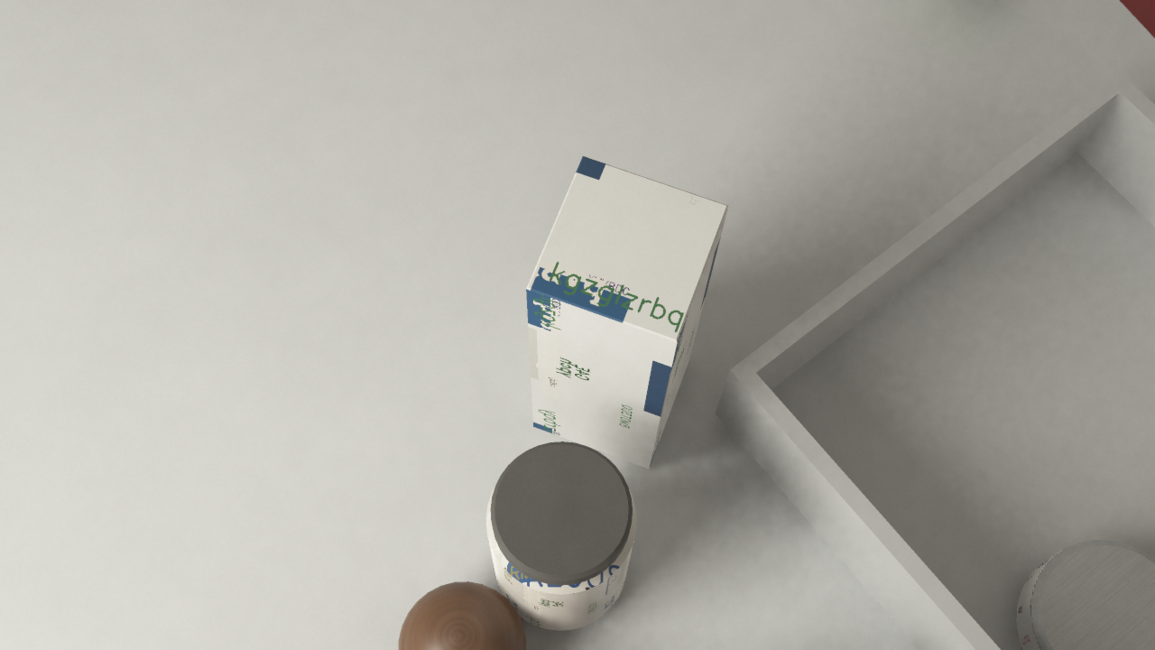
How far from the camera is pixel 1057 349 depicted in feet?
2.73

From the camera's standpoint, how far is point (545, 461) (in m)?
0.67

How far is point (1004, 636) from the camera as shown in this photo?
2.523 ft

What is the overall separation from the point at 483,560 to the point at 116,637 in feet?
0.67

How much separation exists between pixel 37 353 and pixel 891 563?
0.50 metres

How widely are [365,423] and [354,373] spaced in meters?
0.03

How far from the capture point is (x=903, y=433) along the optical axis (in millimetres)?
811

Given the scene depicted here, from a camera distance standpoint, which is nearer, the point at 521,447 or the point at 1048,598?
the point at 1048,598

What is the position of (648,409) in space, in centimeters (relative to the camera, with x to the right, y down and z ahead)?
(3.6, 4.3, 70.9)

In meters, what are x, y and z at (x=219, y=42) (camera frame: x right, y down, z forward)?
(-0.231, -0.182, 0.905)

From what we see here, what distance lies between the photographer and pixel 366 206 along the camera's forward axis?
863 mm

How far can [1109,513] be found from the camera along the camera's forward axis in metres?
0.80

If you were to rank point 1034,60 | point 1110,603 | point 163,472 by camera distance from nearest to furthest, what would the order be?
1. point 1110,603
2. point 163,472
3. point 1034,60

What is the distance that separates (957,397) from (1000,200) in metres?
0.12

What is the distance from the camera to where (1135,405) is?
81.9 cm

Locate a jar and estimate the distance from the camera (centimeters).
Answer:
(561, 534), 65.7 centimeters

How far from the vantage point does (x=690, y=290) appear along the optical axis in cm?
62.3

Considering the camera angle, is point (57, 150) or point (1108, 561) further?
point (57, 150)
